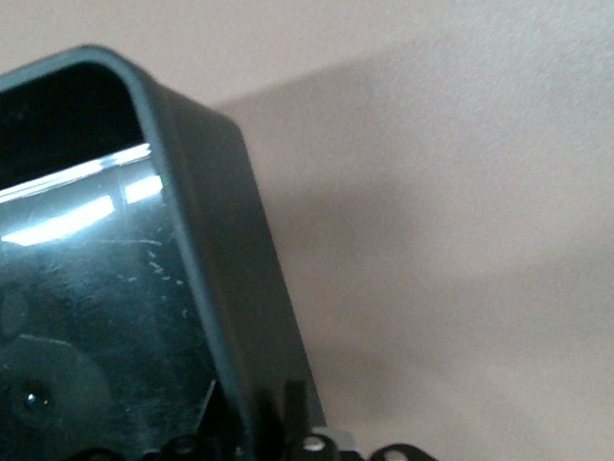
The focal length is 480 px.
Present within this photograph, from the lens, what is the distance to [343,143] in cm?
20.8

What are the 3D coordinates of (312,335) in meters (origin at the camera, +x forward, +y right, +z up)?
(0.223, 0.002, -0.048)

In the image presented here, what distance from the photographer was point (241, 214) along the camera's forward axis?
0.171 metres

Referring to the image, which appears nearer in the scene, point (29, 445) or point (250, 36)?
point (250, 36)

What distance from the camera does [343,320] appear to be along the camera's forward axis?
0.723ft

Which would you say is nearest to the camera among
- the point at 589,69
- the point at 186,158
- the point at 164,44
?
the point at 186,158

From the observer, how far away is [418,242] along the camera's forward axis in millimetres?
211

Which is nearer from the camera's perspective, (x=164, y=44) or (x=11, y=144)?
(x=11, y=144)

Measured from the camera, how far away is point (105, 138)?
0.613 feet

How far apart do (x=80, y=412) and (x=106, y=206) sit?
106 millimetres

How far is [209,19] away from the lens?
208 millimetres

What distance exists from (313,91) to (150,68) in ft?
0.246

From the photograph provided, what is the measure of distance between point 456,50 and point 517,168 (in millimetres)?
54

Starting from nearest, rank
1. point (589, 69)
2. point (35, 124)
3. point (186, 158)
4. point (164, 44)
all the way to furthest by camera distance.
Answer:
point (186, 158) → point (35, 124) → point (589, 69) → point (164, 44)

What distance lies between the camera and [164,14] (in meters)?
0.210

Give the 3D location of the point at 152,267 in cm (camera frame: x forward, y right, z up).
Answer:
(21.9, -7.1, -1.7)

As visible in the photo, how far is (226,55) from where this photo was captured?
0.688ft

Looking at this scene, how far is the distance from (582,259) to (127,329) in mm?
203

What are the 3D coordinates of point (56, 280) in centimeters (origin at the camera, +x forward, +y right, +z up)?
(22.8, -12.1, -2.4)

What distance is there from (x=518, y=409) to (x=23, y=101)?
224 millimetres

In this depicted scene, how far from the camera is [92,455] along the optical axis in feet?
0.356

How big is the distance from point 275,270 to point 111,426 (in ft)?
0.397
